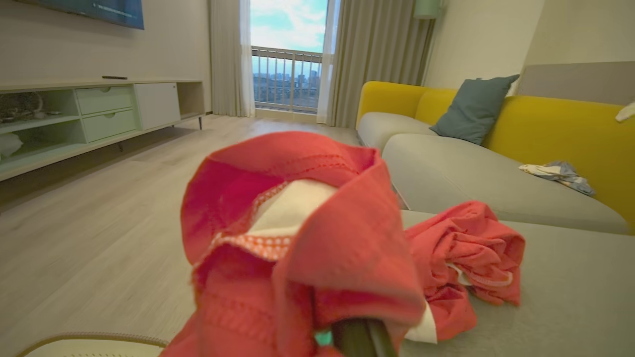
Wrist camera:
The nearer to the camera, of the point at (130,317) and the crumpled red-and-white garment seen at (468,243), is the crumpled red-and-white garment seen at (468,243).
The depth of the point at (174,193) is 1.27 metres.
Of the point at (225,115) and the point at (142,84), nearest the camera position is the point at (142,84).
Looking through the camera, the point at (393,64) is about 3.45 metres away.
The camera is separated from the point at (88,38) by 1.55 metres.
Relative to the camera, the point at (521,19) sits at a depth of 1.73 metres.
The real-world distance between the point at (88,38) and the crumpled red-and-white garment seen at (468,243) is approximately 2.33 metres.
The point at (393,64) and the point at (174,193) are 3.29 metres apart.
